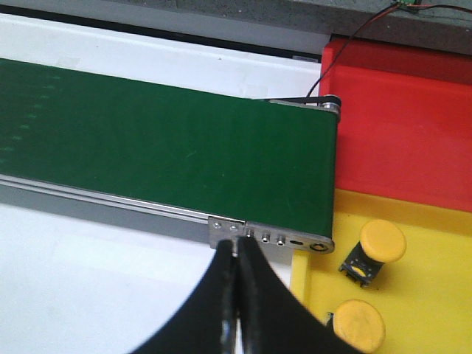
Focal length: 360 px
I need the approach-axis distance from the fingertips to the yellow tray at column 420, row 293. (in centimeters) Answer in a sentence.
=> The yellow tray lies ahead of the gripper tips, along the gripper axis, by 19.7 centimetres.
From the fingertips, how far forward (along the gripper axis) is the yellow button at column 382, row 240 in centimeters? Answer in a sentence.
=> The fingertips would come level with the yellow button at column 382, row 240 after a forward move of 17.0 centimetres.
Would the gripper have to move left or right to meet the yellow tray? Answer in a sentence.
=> With the gripper as reference, the yellow tray sits to the right.
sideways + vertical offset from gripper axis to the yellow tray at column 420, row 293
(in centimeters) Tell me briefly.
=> You'd move 17.9 centimetres to the right and 17.0 centimetres down.
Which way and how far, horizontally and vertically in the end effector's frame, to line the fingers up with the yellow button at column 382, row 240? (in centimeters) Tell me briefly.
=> Move 12.1 centimetres to the right and 9.4 centimetres down.
